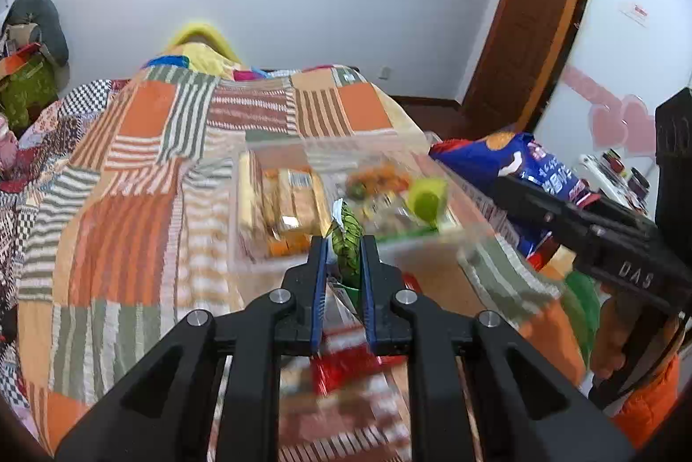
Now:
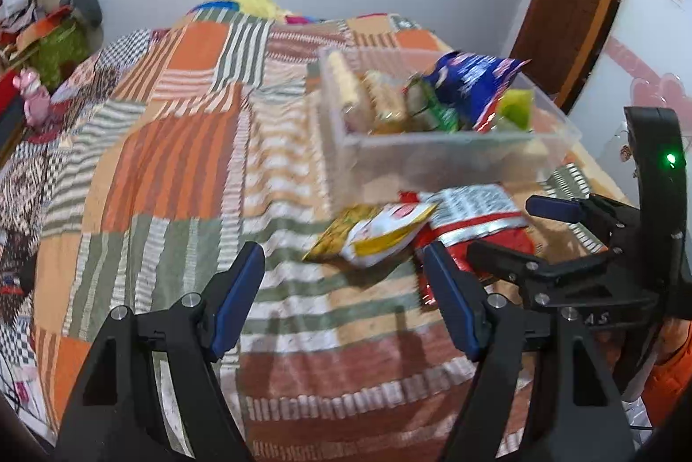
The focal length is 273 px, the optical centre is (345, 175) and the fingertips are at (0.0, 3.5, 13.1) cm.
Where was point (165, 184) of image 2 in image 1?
[115, 269]
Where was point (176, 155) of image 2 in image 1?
[123, 240]
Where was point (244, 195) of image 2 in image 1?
[177, 287]
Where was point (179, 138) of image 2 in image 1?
[125, 221]
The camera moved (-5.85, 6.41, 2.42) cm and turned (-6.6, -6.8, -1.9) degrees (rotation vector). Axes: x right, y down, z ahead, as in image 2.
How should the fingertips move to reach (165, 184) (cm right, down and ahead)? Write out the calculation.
Match in image 1: (115, 269)
Lens distortion: too large to triangulate
Depth ≈ 22.7 cm
Right of the camera ≈ -17.8 cm
Down from the camera ≈ 0.8 cm
From the fingertips = (right, down, depth) - fingertips = (-17.8, 0.8, 22.7) - (0.0, 3.5, 13.1) = (-17.8, -2.7, 9.6) cm
Would closing now pinch that exact spot? no
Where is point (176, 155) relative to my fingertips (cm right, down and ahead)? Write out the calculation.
Match in image 1: (123, 240)
Lens distortion: too large to triangulate
Depth ≈ 25.3 cm
Right of the camera ≈ -18.2 cm
Down from the camera ≈ -2.1 cm
From the fingertips = (right, down, depth) - fingertips = (-18.2, -2.1, 25.3) - (0.0, 3.5, 13.1) = (-18.2, -5.6, 12.2) cm
Would closing now pinch that exact spot? no
